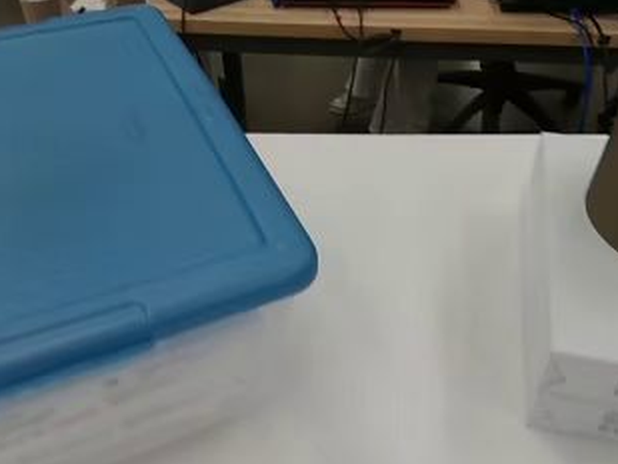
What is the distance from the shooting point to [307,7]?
124.9 cm

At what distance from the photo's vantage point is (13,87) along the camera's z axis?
53.2 centimetres

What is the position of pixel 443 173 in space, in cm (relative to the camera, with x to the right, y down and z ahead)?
(16.2, -7.2, 73.5)

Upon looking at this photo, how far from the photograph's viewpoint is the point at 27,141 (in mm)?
483

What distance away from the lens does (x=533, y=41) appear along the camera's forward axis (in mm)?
1180

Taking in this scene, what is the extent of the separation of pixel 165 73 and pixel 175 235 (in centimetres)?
20.5

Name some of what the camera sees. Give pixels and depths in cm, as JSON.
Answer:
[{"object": "white table", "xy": [409, 293], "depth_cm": 60.6}, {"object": "wooden desk", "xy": [529, 27], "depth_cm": 117.2}]

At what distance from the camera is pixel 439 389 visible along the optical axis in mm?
531

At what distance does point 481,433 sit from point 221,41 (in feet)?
3.254

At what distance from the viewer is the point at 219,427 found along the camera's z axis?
50.9cm

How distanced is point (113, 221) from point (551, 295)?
33.2 cm

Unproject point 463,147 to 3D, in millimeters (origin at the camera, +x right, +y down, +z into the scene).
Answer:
(195, -108, 770)

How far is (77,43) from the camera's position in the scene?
580mm

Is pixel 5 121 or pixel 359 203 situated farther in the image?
pixel 359 203

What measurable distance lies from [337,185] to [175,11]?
727 millimetres

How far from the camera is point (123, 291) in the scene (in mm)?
382

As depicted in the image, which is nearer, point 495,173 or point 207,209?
point 207,209
